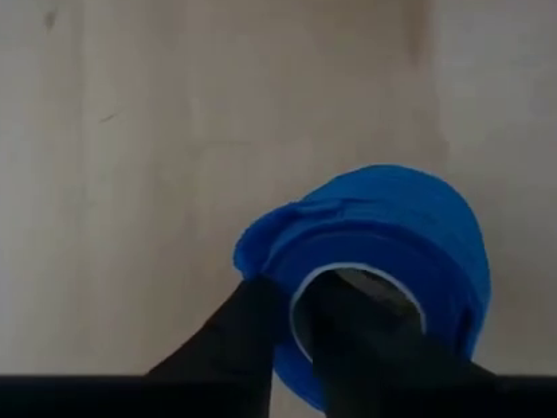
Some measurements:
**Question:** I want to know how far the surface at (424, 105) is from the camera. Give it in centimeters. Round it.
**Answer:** Depth: 14 centimeters.

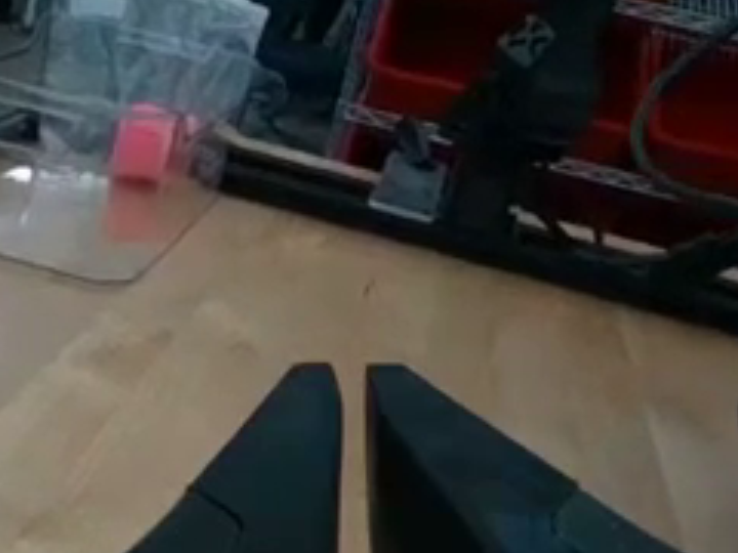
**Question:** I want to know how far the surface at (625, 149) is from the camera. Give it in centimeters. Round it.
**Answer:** Depth: 201 centimeters.

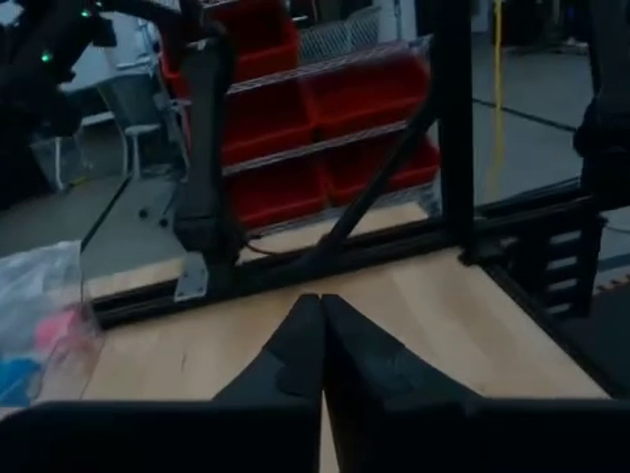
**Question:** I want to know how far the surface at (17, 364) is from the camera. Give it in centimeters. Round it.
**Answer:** Depth: 47 centimeters.

